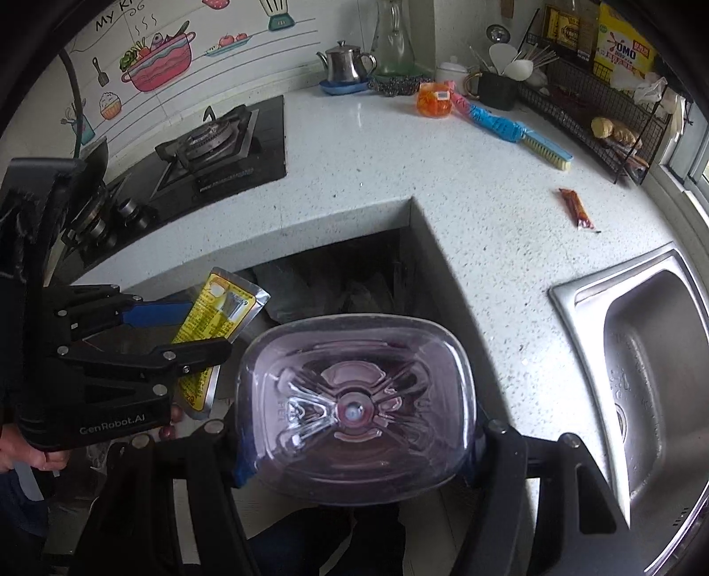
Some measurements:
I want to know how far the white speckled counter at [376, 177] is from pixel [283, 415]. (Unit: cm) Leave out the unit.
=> 26.6
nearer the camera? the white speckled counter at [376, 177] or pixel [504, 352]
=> pixel [504, 352]
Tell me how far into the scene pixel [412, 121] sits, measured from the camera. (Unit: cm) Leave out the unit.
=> 34.3
